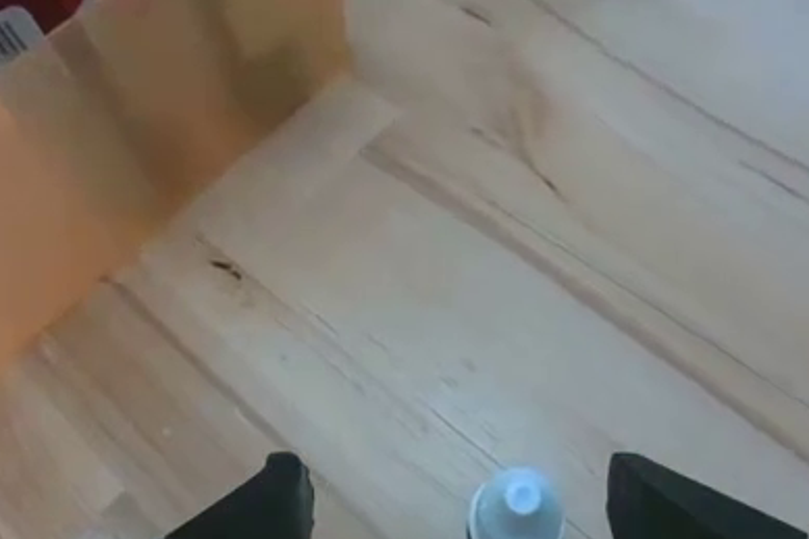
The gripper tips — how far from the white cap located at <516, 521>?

approx. 0.4 in

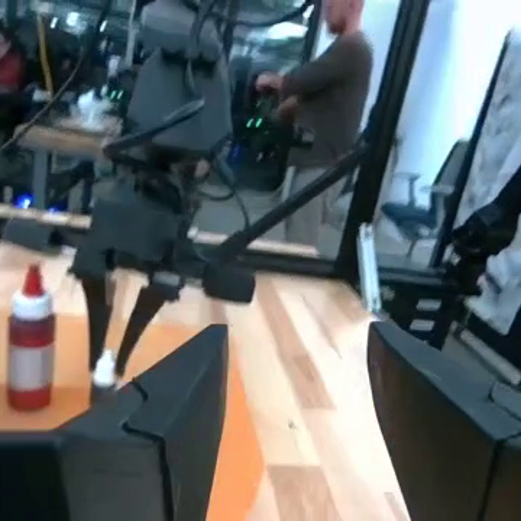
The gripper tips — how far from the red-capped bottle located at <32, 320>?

approx. 11.7 in

